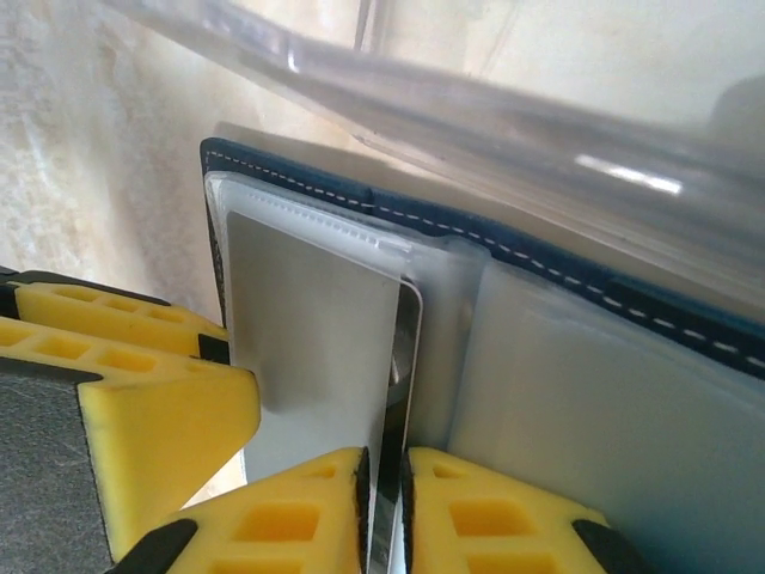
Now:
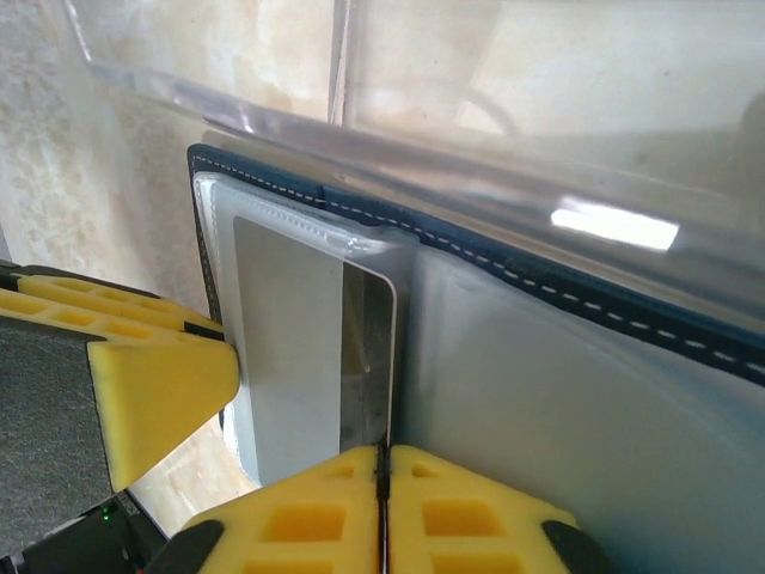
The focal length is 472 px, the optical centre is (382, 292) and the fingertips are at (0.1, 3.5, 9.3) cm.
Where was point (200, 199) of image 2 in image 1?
[213, 200]
